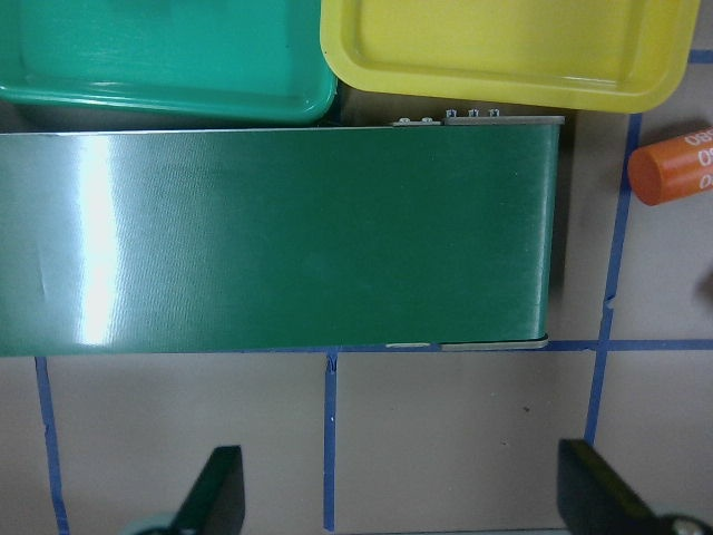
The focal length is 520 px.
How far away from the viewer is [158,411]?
450 millimetres

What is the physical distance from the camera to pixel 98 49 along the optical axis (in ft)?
1.232

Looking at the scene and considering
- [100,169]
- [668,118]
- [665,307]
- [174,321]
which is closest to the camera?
[100,169]

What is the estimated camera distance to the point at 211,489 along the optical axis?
0.120 metres

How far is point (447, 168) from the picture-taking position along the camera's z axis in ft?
1.119

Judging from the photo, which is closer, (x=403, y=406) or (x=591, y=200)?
(x=591, y=200)

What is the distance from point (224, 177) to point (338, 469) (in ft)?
0.937

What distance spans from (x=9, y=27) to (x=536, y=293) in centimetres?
41.7

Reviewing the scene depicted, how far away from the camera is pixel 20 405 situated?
442 mm

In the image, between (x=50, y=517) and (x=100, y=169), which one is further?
(x=50, y=517)

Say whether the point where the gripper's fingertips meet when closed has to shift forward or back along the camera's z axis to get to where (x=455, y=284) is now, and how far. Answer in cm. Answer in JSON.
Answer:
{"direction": "forward", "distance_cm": 19.9}

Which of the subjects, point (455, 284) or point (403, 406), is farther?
point (403, 406)

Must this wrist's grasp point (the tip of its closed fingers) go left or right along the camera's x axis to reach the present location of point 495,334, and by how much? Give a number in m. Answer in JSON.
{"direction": "right", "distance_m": 0.085}

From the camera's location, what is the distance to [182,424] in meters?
0.454

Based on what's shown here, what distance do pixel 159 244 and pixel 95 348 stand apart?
88mm

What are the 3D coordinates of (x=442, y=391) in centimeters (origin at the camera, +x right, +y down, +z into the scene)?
(7.4, 10.9, 45.7)

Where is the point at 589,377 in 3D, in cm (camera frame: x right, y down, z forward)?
(20.5, 9.7, 46.0)

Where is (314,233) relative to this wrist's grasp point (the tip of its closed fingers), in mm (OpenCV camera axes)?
(-41, -81, 187)

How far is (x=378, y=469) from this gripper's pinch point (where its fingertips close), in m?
0.339

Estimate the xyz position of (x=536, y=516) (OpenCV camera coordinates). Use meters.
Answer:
(0.170, 0.238, 0.495)

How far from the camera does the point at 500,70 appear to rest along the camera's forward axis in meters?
0.392

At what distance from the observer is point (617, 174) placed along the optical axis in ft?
1.370

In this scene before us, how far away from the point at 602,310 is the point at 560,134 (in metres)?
0.155

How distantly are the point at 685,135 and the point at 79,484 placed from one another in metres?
0.584

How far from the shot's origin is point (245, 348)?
0.363 metres

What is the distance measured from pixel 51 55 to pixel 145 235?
160 mm

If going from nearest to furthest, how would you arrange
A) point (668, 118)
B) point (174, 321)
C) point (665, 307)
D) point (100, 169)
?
point (100, 169) → point (174, 321) → point (668, 118) → point (665, 307)
